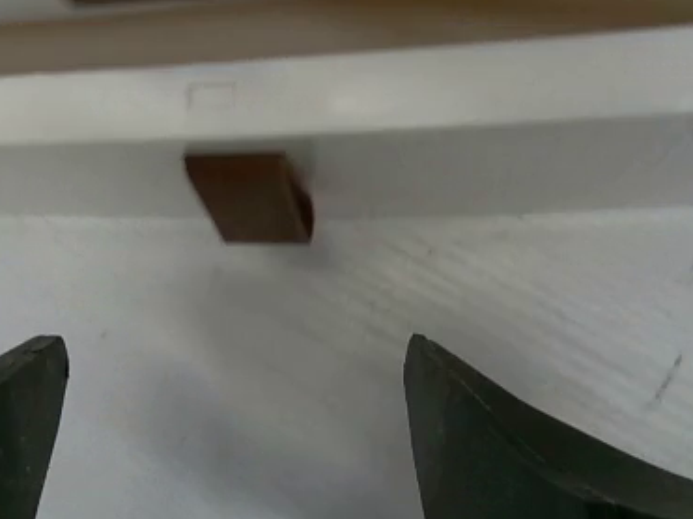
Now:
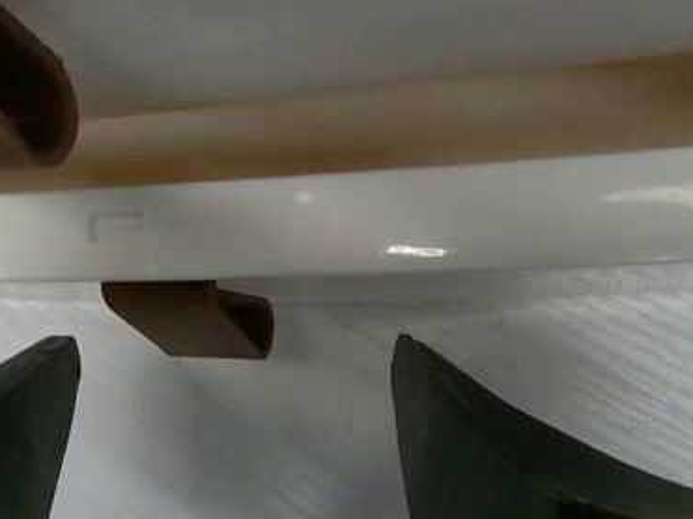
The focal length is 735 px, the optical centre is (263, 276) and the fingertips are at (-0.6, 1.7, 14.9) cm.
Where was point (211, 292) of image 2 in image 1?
[281, 163]
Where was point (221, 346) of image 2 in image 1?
[273, 227]
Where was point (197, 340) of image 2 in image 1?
[253, 221]
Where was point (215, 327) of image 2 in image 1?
[275, 203]
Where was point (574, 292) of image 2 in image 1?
[572, 201]
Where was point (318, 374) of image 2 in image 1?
[342, 279]
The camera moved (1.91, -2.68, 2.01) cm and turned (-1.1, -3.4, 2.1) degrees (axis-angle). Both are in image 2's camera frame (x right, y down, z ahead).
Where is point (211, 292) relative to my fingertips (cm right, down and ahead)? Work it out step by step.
In image 1: (281, 163)
Lens distortion: small
Without the rotation = (281, 163) rotated by (1.1, 3.4, -2.1) degrees = (320, 147)
Parallax in y = 147 - 292 = -145 px
Pixels from centre = 147 - 276 = -129 px
Depth = (focal length × move down - pixels from centre × move ahead) / parallax = (735 × (-2.68) - (-129) × 2.01) / (-145) = (-1969.8 - (-259.29)) / (-145) = -1710.51 / (-145) = 11.8 cm
Right of the camera = (x - centre x) × depth / focal length = (211 - 263) × 11.8 / 735 = -0.8 cm
Down from the camera = (y - centre y) × depth / focal length = (292 - 276) × 11.8 / 735 = 0.3 cm
Offset = (right, down, depth) - fingertips = (-0.8, 0.3, 11.8) - (-0.6, 1.7, 14.9) = (-0.2, -1.4, -3.1) cm
Would closing now pinch that exact spot? no
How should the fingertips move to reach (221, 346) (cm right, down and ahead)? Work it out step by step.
In image 1: (273, 227)
Lens distortion: small
Without the rotation = (273, 227) rotated by (1.1, 3.4, -2.1) degrees = (315, 212)
Parallax in y = 212 - 346 = -134 px
Pixels from centre = 212 - 276 = -64 px
Depth = (focal length × move down - pixels from centre × move ahead) / parallax = (735 × (-2.68) - (-64) × 2.01) / (-134) = (-1969.8 - (-128.64)) / (-134) = -1841.16 / (-134) = 13.7 cm
Right of the camera = (x - centre x) × depth / focal length = (221 - 263) × 13.7 / 735 = -0.8 cm
Down from the camera = (y - centre y) × depth / focal length = (346 - 276) × 13.7 / 735 = 1.3 cm
Offset = (right, down, depth) - fingertips = (-0.8, 1.3, 13.7) - (-0.6, 1.7, 14.9) = (-0.2, -0.4, -1.2) cm
Would closing now pinch that exact spot? maybe
